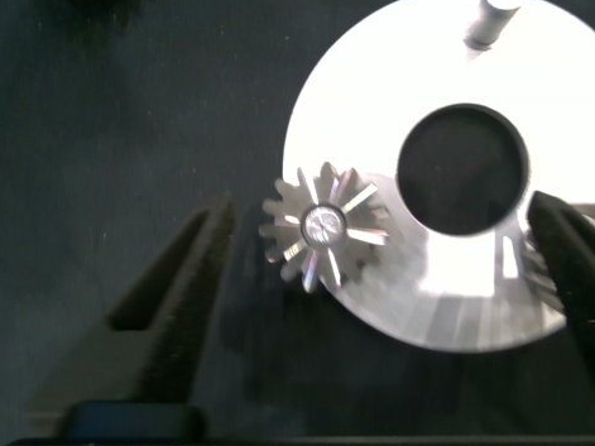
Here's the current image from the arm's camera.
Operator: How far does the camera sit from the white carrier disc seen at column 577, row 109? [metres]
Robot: 0.142 m
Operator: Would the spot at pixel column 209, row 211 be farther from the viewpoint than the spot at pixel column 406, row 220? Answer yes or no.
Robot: no
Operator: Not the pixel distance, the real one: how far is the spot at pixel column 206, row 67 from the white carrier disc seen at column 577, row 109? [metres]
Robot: 0.147 m
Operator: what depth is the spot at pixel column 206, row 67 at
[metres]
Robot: 0.174 m
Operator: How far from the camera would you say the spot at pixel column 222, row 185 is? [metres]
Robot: 0.174 m
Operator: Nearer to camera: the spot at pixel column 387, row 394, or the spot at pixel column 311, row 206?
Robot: the spot at pixel column 311, row 206
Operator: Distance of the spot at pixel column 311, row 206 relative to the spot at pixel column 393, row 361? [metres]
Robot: 0.076 m
